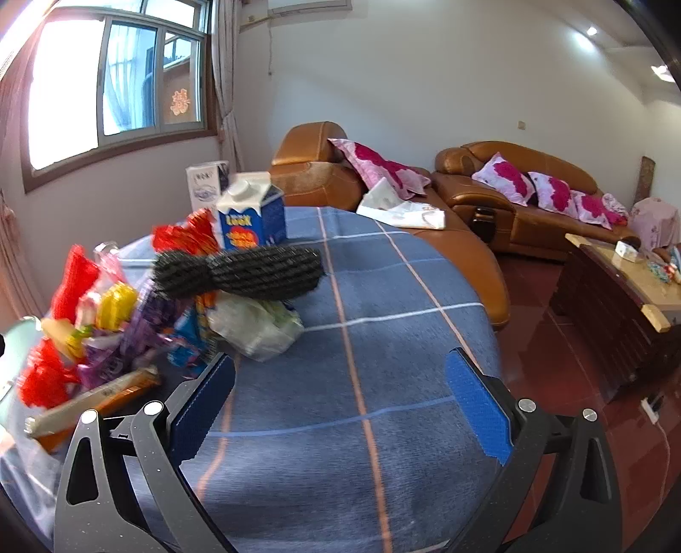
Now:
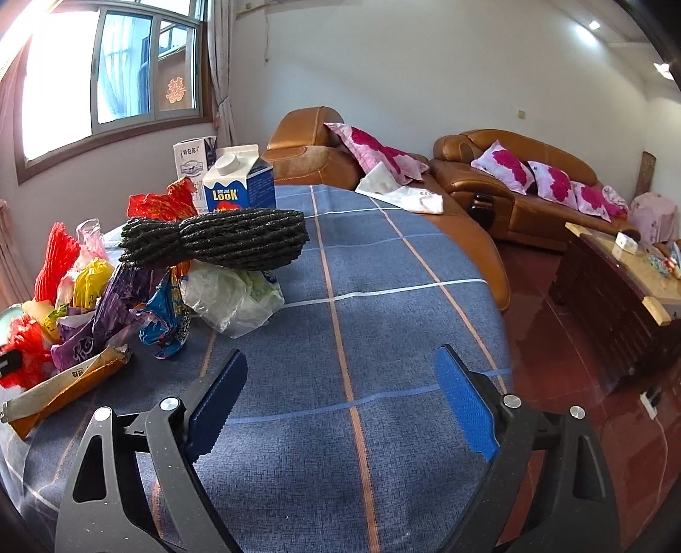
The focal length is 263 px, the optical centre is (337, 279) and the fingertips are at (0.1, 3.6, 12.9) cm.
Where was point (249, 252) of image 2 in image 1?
[272, 286]
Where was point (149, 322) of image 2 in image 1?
[178, 346]
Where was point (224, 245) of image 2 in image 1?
[251, 280]
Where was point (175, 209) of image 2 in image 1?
[199, 242]
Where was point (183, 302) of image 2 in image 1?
[210, 328]
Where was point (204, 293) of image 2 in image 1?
[231, 321]
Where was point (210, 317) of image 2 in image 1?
[237, 343]
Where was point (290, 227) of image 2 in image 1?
[308, 265]
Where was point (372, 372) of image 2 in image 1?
[381, 389]
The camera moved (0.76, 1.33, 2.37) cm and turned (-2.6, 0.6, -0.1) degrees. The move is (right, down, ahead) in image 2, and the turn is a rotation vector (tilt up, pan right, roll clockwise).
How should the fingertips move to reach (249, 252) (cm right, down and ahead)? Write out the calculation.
In image 1: (272, 286)
Lens distortion: too large to triangulate
Depth ≈ 14.9 cm
Right of the camera ≈ -5.2 cm
Down from the camera ≈ -1.6 cm
From the fingertips = (right, down, depth) - fingertips = (-5.2, -1.6, 14.9) - (0.1, 3.6, 12.9) = (-5.3, -5.2, 2.0) cm
Between the fingers? no
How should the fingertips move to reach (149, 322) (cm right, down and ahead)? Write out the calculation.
In image 1: (178, 346)
Lens distortion: too large to triangulate
Depth ≈ 14.4 cm
Right of the camera ≈ -12.8 cm
Down from the camera ≈ 3.0 cm
From the fingertips = (right, down, depth) - fingertips = (-12.8, 3.0, 14.4) - (0.1, 3.6, 12.9) = (-12.9, -0.6, 1.5) cm
Between the fingers? no
